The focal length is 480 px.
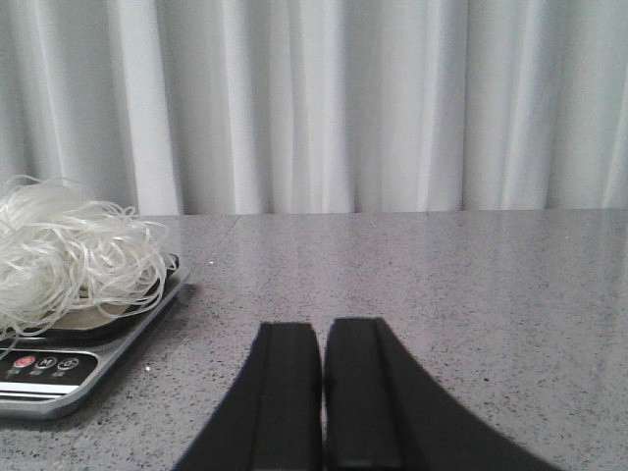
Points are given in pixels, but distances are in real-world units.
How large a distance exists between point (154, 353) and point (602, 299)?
383 millimetres

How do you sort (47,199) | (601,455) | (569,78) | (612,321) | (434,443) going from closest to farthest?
(434,443)
(601,455)
(47,199)
(612,321)
(569,78)

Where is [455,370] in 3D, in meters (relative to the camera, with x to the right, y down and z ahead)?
(0.100, 0.101, 0.335)

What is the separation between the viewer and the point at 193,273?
511 millimetres

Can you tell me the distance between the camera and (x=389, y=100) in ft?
2.34

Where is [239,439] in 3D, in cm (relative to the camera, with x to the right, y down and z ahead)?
(-1.0, 3.0, 6.8)

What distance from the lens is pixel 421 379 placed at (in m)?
0.08

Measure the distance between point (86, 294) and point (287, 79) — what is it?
463 millimetres

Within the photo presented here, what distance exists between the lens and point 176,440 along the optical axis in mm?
275

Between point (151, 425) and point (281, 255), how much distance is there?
287 mm

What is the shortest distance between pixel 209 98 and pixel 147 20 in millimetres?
131

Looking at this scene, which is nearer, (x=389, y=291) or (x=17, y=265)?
(x=17, y=265)

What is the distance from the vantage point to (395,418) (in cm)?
7.5

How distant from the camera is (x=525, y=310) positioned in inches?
16.37

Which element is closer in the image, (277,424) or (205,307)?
(277,424)

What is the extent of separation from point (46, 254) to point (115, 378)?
3.77 inches

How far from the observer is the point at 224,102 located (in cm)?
72.4

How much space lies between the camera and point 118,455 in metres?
0.27

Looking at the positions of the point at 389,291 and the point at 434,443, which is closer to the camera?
the point at 434,443

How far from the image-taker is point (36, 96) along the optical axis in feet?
2.42

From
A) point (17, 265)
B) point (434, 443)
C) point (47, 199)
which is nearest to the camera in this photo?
point (434, 443)

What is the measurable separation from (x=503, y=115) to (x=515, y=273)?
30.0cm

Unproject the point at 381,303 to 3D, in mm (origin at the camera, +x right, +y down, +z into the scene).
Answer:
(63, 71, 434)
